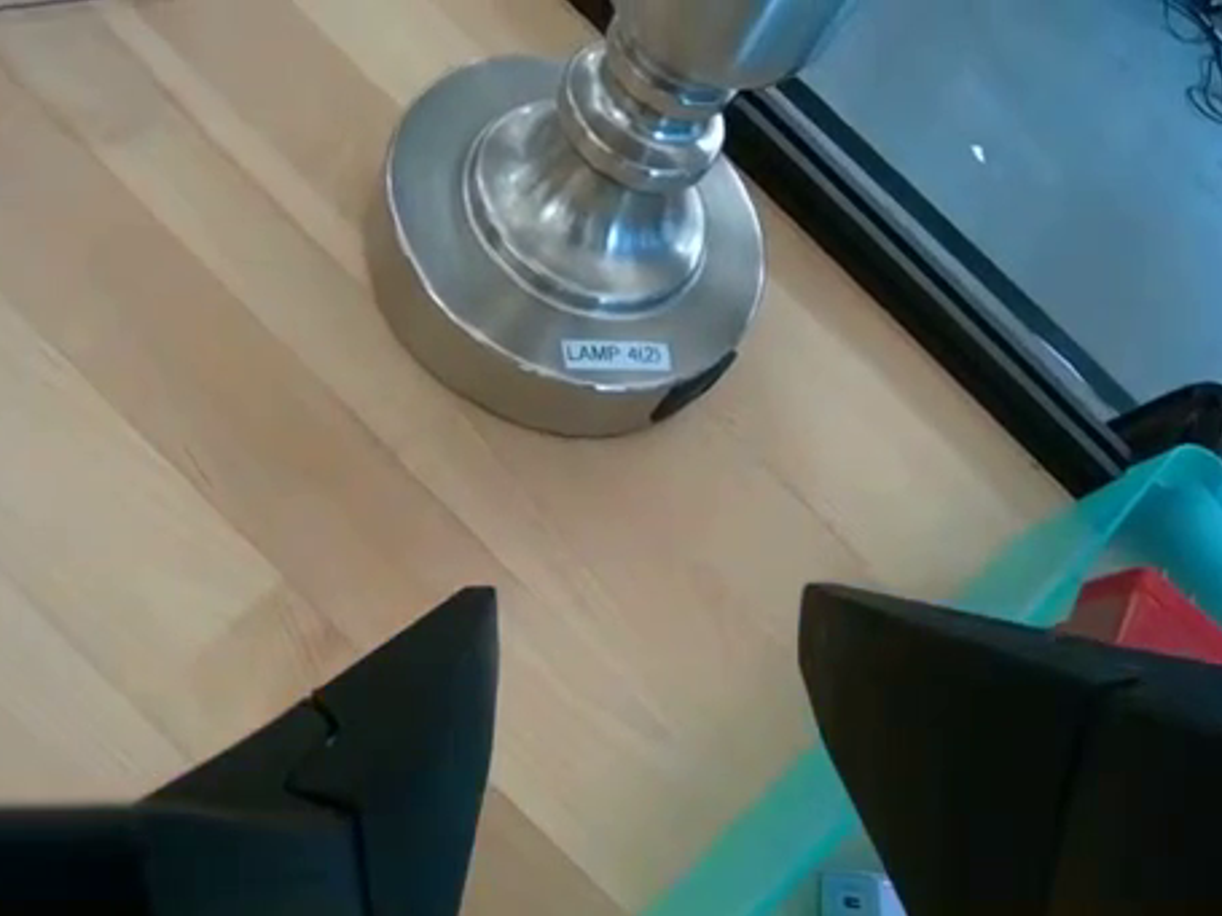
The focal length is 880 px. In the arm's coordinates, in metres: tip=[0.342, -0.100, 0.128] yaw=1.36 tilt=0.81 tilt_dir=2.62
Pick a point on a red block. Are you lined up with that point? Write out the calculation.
Red block: at (1134, 613)
Where the gripper would land if lowered straight down: (451, 745)
Offset right in the picture ≈ 0.197 m
Offset up in the picture ≈ 0.040 m
Picture right, in the arm's axes = (cos(yaw), sin(yaw)) = (cos(1.36), sin(1.36)) = (0.209, 0.978)
Picture up, in the arm's axes = (-sin(yaw), cos(yaw)) = (-0.978, 0.209)
Move = offset right · picture right + offset up · picture up = 0.197 · (0.209, 0.978) + 0.040 · (-0.978, 0.209) = (0.002, 0.201) m
Goal = tip + move = (0.342, -0.100) + (0.002, 0.201) = (0.344, 0.101) m
Length of the move = √(0.002² + 0.201²) = 0.201 m
Lined up (within 0.02 m)? 0.201 ≥ 0.02, so no
